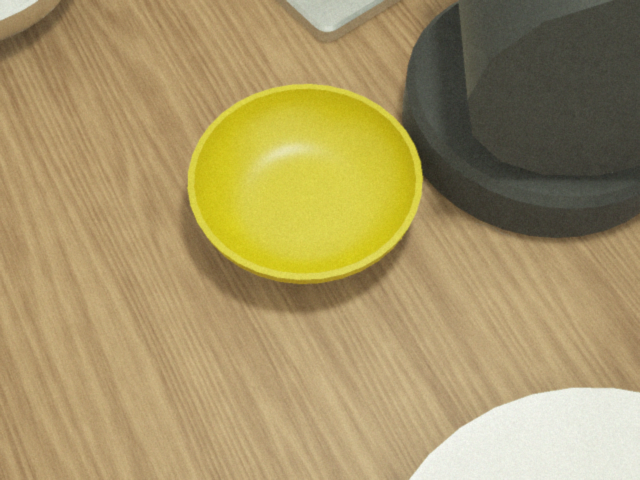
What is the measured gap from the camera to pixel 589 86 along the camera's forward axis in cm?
32.6

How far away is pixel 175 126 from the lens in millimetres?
443

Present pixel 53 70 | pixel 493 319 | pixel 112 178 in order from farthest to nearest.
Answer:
pixel 53 70, pixel 112 178, pixel 493 319

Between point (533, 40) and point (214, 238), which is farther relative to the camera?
point (214, 238)

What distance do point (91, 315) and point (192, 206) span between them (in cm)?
7.0

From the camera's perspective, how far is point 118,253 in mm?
405

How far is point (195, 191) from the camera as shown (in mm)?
389

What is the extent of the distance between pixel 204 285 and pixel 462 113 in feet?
0.49

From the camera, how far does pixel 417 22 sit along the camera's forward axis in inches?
18.86

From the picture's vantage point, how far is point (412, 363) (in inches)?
14.82

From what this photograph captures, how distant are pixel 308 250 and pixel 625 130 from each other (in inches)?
5.98

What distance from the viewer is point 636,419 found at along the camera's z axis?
13.76 inches

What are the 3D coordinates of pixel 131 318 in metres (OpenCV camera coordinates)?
(-0.088, 0.036, 0.388)

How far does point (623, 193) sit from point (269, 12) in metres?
0.23

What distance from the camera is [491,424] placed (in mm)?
347

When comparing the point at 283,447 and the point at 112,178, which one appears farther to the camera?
the point at 112,178

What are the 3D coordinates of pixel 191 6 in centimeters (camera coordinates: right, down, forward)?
(-7.5, -13.6, 48.6)

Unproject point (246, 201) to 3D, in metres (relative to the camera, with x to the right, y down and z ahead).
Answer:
(-0.037, -0.019, 0.414)

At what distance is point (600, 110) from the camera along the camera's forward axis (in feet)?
1.11

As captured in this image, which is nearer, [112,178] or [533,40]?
[533,40]

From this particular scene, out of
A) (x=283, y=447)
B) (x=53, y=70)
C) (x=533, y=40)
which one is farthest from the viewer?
(x=53, y=70)

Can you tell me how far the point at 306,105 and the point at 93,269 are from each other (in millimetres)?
133

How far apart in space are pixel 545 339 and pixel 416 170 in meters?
0.10
